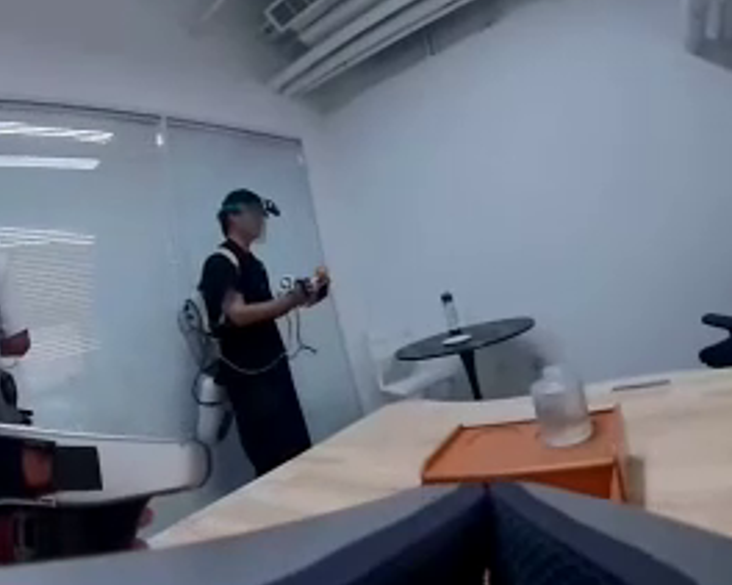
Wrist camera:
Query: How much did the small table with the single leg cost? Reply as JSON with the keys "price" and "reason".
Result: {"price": null, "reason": "The photo doesn't show what the table cost."}
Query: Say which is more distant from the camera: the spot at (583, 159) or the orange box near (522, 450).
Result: the spot at (583, 159)
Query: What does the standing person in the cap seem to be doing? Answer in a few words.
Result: Operating a handheld device
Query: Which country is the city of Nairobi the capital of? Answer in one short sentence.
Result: Nairobi is the capital of Kenya.
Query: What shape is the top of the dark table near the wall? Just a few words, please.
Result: Round
